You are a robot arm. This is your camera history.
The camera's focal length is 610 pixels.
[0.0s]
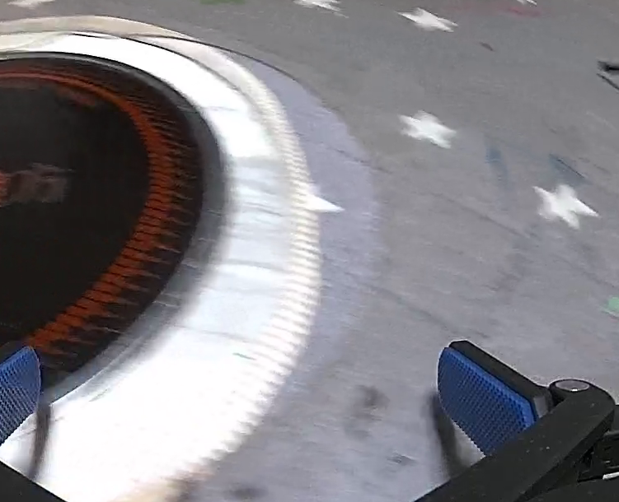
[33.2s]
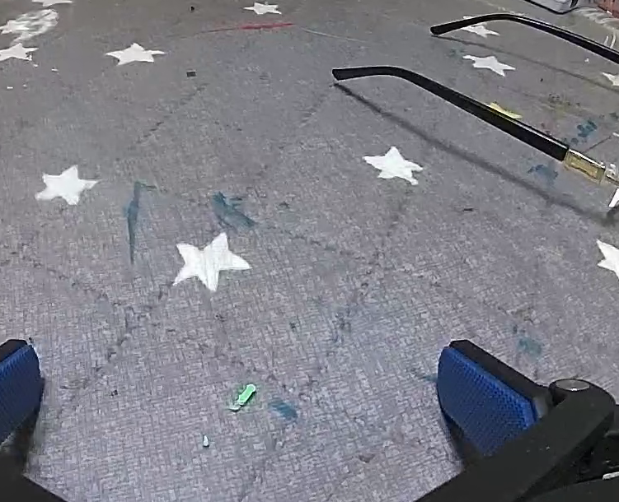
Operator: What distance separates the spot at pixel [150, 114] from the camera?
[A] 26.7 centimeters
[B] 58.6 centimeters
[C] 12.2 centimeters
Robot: [A]
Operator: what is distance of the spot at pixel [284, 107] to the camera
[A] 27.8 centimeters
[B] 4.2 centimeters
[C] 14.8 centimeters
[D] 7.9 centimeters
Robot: [A]
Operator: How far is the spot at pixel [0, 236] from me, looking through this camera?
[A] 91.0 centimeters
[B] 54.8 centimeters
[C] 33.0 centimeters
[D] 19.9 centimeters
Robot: [D]
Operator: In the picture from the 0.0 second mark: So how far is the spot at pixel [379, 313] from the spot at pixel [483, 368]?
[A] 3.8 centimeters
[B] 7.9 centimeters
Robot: [B]
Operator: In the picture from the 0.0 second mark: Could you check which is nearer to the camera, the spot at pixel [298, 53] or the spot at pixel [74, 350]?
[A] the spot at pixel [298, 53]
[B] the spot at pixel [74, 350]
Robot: [B]
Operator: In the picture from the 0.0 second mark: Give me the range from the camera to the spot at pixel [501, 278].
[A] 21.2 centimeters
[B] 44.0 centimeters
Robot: [A]
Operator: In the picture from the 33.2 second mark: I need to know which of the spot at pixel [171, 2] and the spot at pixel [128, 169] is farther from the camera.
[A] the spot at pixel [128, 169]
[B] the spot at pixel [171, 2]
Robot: [B]
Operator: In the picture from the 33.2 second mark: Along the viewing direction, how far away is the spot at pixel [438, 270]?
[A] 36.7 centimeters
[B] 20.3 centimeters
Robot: [B]
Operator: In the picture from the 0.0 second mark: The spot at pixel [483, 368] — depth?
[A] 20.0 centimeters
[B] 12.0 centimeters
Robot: [B]
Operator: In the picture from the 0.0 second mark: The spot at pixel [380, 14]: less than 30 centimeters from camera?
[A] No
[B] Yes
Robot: [A]
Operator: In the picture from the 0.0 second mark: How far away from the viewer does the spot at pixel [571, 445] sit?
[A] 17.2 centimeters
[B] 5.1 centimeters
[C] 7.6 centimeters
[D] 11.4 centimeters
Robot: [C]
